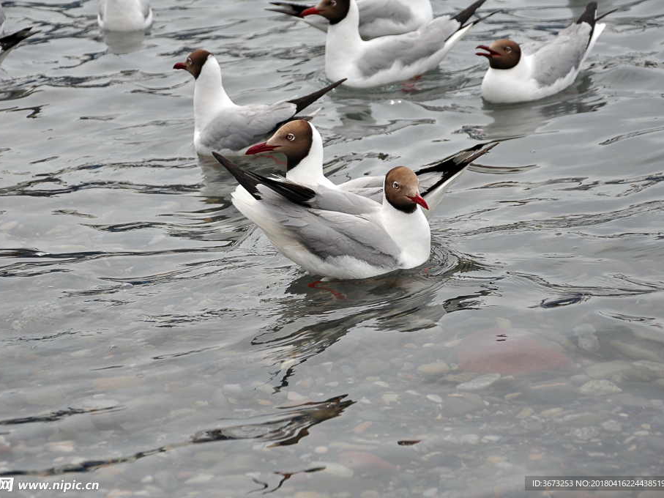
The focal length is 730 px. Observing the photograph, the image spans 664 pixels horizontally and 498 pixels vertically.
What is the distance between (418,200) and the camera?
17.8ft

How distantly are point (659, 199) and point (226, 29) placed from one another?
896 cm

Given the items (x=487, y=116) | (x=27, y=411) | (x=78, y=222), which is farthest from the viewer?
(x=487, y=116)

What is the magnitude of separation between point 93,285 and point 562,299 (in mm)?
3598

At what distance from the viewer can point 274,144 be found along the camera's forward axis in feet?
22.9

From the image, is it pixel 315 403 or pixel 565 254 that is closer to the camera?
pixel 315 403

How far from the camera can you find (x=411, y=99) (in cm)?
999

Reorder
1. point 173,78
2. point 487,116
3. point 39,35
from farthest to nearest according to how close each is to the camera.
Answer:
point 39,35
point 173,78
point 487,116

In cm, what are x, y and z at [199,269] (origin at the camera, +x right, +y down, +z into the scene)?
(-110, 17, 600)

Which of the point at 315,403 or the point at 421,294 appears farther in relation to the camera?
the point at 421,294

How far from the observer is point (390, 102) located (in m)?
9.95

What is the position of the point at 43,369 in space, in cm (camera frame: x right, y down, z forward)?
(-187, 78, 467)

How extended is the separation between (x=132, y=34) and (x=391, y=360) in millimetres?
10374

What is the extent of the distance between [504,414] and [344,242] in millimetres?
1962

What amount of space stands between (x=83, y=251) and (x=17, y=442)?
8.79 ft

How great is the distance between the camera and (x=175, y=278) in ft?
19.2

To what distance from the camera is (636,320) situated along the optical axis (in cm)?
494

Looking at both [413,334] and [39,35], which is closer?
[413,334]

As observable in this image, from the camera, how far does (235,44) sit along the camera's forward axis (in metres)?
12.5

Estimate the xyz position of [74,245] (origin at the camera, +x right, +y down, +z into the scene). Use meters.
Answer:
(-2.33, -0.03, 6.53)

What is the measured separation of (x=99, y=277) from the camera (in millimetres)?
5940

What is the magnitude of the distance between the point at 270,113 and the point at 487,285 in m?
4.21

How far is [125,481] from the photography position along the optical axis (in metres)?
3.73
